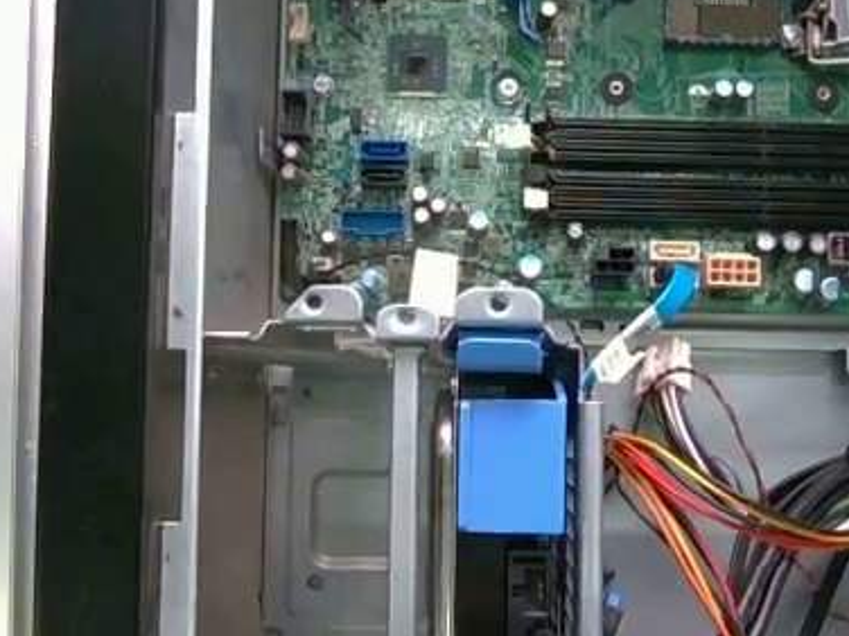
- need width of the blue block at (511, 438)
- About 2.1 centimetres
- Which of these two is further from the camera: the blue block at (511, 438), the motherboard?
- The motherboard
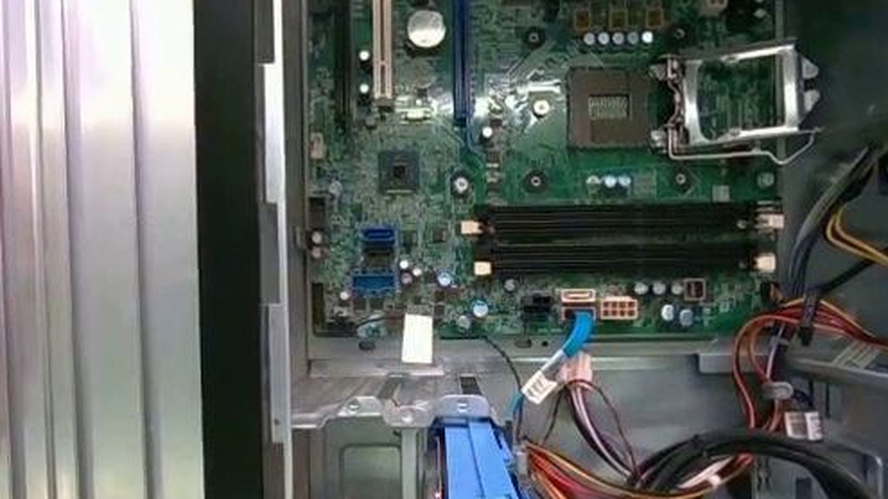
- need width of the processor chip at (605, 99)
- About 3.9 centimetres
